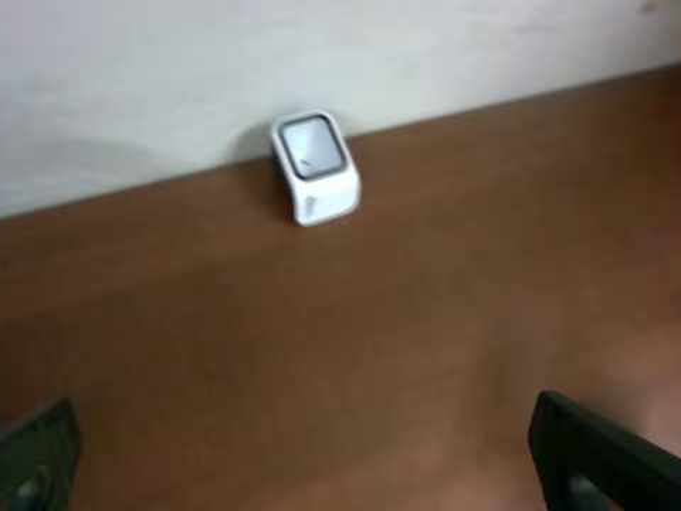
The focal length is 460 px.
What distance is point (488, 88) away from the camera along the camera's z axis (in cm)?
76.3

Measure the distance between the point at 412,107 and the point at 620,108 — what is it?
0.39m

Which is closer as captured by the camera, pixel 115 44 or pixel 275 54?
pixel 115 44

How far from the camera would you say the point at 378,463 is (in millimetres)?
471

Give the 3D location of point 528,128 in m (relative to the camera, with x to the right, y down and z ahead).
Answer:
(0.307, -0.209, 0.778)

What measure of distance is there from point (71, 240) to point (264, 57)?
33.2 cm

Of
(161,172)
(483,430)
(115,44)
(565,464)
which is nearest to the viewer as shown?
(565,464)

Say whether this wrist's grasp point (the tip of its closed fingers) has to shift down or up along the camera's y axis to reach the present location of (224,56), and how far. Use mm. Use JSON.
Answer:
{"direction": "up", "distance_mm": 263}

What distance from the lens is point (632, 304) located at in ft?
2.02

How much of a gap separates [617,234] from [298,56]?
0.51 metres

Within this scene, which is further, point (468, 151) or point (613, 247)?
point (468, 151)

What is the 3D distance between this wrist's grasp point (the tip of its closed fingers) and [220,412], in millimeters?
420

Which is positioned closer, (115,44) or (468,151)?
(115,44)

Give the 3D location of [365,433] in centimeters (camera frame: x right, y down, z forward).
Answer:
(2.5, 18.7, 48.5)

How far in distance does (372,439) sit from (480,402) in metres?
0.13

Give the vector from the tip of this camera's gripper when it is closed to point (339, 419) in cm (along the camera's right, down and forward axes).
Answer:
(0.6, 14.0, 39.4)

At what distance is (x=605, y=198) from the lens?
712mm

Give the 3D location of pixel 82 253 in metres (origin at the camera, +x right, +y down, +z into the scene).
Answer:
(-0.322, -0.003, 0.552)

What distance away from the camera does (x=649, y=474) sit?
0.07 metres

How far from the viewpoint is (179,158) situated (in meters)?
0.62

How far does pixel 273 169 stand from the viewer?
0.66 meters

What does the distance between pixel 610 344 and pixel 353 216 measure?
35.3cm

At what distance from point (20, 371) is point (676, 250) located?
2.784ft

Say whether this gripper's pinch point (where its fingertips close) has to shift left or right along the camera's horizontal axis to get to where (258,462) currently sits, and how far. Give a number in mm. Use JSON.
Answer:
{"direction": "left", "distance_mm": 74}

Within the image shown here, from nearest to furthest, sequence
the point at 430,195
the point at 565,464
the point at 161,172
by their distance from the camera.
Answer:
the point at 565,464, the point at 161,172, the point at 430,195

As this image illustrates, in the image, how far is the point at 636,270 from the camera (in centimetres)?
64.6

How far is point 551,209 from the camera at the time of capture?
0.69m
